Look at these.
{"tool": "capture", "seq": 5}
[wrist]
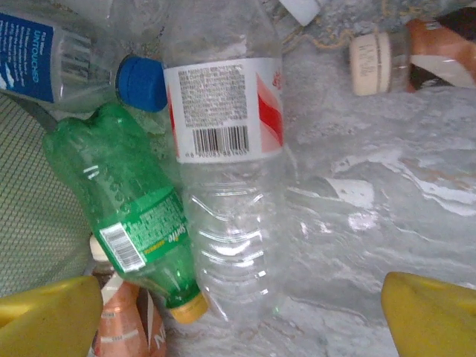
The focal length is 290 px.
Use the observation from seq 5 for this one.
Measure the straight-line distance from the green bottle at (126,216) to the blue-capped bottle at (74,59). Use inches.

around 3.6 inches

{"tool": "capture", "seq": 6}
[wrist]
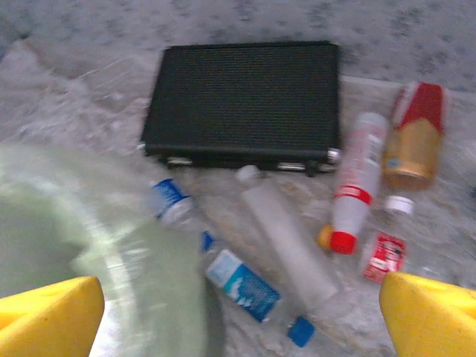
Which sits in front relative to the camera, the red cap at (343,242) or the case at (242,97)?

the red cap

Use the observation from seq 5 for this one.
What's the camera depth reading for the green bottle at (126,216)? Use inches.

around 6.8 inches

